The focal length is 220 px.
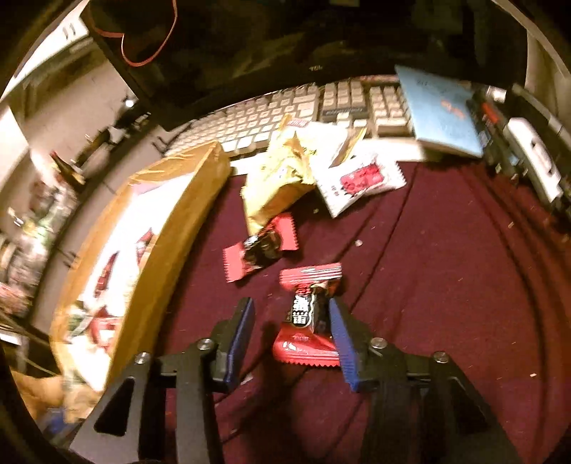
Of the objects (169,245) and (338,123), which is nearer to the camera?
(169,245)

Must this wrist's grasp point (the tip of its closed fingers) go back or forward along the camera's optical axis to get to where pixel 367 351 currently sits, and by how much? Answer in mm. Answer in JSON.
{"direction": "back", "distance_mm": 55}

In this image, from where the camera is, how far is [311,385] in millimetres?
111

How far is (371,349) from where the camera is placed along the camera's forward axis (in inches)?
2.95

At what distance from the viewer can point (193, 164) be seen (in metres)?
0.273

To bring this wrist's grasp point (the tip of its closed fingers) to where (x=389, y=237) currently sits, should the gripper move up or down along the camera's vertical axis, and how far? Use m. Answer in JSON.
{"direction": "up", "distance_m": 0.042}

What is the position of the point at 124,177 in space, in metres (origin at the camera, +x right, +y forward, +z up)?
(-0.804, 0.818, 0.326)

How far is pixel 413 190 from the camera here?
0.168 meters

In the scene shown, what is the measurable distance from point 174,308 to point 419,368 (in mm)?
192

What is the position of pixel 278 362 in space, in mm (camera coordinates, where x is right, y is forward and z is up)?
(-7, 125, -74)

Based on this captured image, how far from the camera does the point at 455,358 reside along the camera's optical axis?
0.292 ft

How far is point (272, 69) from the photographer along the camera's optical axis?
260 millimetres

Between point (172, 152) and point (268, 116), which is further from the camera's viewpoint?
point (172, 152)

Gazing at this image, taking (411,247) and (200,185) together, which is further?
(200,185)

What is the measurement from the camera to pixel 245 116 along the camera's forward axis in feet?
0.970

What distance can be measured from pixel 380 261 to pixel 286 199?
0.081 metres

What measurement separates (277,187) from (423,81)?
25.7 centimetres

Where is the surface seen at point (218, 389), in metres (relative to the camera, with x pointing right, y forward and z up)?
(-0.026, 0.066, -0.053)

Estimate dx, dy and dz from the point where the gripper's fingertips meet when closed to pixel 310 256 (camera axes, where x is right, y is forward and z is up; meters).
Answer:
(0.014, 0.036, 0.028)

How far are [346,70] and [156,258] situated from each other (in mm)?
335

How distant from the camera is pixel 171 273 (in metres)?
0.172

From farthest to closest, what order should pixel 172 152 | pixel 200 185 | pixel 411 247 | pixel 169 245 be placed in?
pixel 172 152, pixel 200 185, pixel 169 245, pixel 411 247

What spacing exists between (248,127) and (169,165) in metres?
0.132

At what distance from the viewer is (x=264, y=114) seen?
27.8 cm

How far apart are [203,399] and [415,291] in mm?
129

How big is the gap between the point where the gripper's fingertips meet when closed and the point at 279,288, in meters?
0.030

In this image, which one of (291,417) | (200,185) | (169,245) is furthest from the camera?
(200,185)
